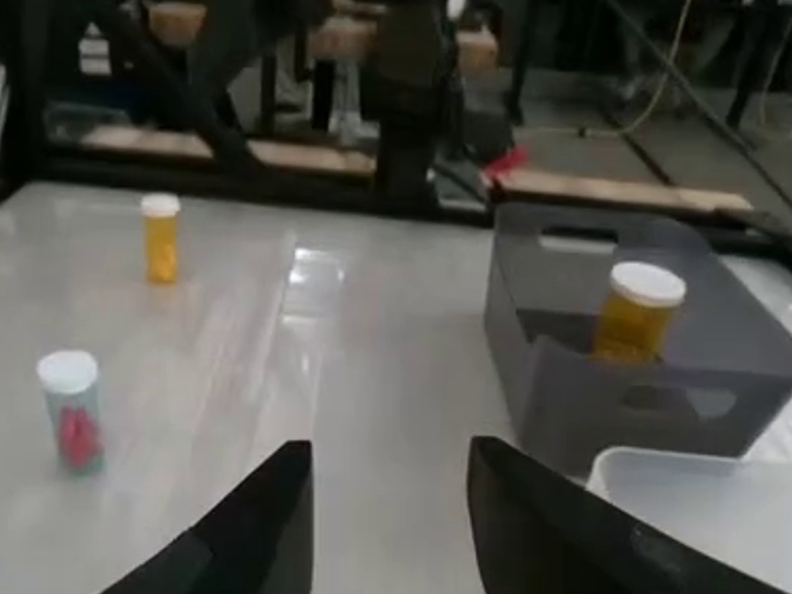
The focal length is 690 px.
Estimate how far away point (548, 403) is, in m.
0.35
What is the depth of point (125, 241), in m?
0.57
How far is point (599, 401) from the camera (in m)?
0.34
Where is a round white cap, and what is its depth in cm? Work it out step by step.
Pixel: (70, 369)
Endpoints: (40, 381), (96, 362)
Size in the image = √((96 - 40)² + (381 - 362)²) = 59 px
True size ≈ 2.6 cm
Distance = focal length · true size / size in the image = 690 · 2.6 / 59 = 30.4 cm
